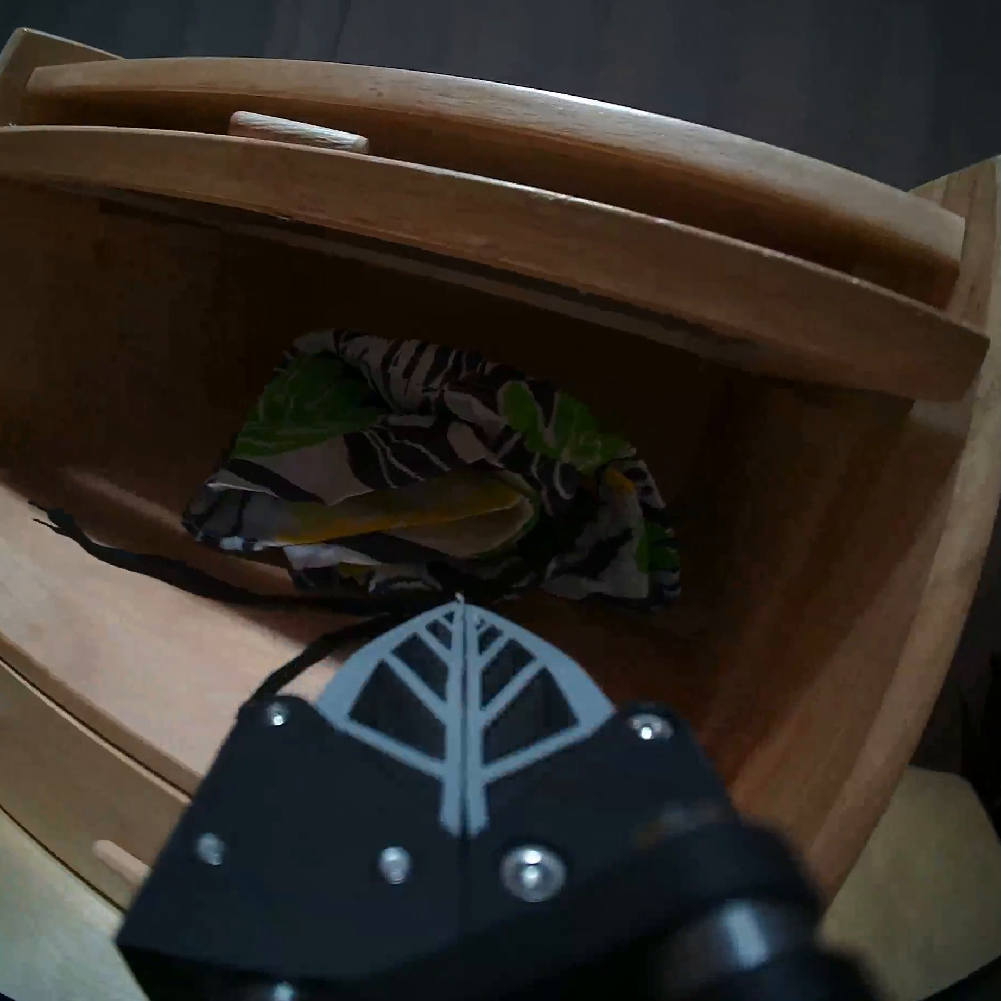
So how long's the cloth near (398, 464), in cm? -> The estimate for the length of the cloth near (398, 464) is 22.1 cm.
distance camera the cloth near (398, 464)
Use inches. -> Looking through the camera, the cloth near (398, 464) is about 10.2 in away.
